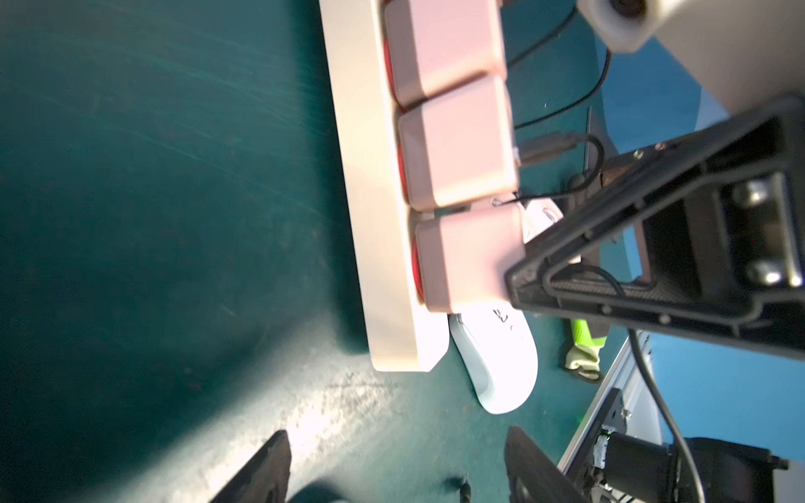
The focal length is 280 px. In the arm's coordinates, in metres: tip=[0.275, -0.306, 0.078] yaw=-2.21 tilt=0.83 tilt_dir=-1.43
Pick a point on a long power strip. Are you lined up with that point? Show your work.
Long power strip: pixel (406, 332)
Spot straight below the gripper: (321, 385)
Offset right in the image ≈ 0.025 m
Offset up in the image ≈ 0.027 m
Image right, in the arm's axes = (cos(yaw), sin(yaw)) = (cos(-2.21), sin(-2.21)) = (-0.597, -0.803)
Image up, in the arm's axes = (-sin(yaw), cos(yaw)) = (0.803, -0.597)
Move = offset right · image right + offset up · image up = 0.025 · (-0.597, -0.803) + 0.027 · (0.803, -0.597) = (0.007, -0.036) m
Target = tip + move = (0.275, -0.306) + (0.007, -0.036) = (0.282, -0.342) m
Distance to move = √(0.007² + (-0.036)²) = 0.037 m
Lined up (within 0.02 m)? 0.037 ≥ 0.02, so no
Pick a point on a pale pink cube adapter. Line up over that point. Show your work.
Pale pink cube adapter: pixel (445, 35)
Spot straight below the gripper: (321, 385)
Offset right in the image ≈ 0.013 m
Offset up in the image ≈ 0.133 m
Image right, in the arm's axes = (cos(yaw), sin(yaw)) = (cos(-2.21), sin(-2.21)) = (-0.597, -0.803)
Image up, in the arm's axes = (-sin(yaw), cos(yaw)) = (0.803, -0.597)
Move = offset right · image right + offset up · image up = 0.013 · (-0.597, -0.803) + 0.133 · (0.803, -0.597) = (0.099, -0.090) m
Target = tip + move = (0.275, -0.306) + (0.099, -0.090) = (0.374, -0.396) m
Distance to move = √(0.099² + (-0.090)²) = 0.134 m
Already lined up (within 0.02 m)? 0.134 ≥ 0.02, so no
